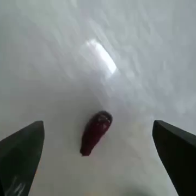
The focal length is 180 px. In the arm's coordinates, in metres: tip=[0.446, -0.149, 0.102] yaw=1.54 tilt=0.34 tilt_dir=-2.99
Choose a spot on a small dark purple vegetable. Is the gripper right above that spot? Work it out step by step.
Small dark purple vegetable: pixel (96, 132)
Where the gripper would land: (96, 113)
Error right in the image ≈ 0.000 m
Error up in the image ≈ -0.020 m
Image right, in the arm's axes = (cos(yaw), sin(yaw)) = (cos(1.54), sin(1.54)) = (0.031, 1.000)
Image up, in the arm's axes = (-sin(yaw), cos(yaw)) = (-1.000, 0.031)
Move = error right × image right + error up × image up = 0.000 × (0.031, 1.000) + (-0.020) × (-1.000, 0.031) = (0.020, -0.001) m
Target = tip + move = (0.446, -0.149) + (0.020, -0.001) = (0.466, -0.150) m
Length of the move = √(0.020² + (-0.001)²) = 0.02002 m
Lined up (within 0.02 m)? 0.02002 ≥ 0.02, so no
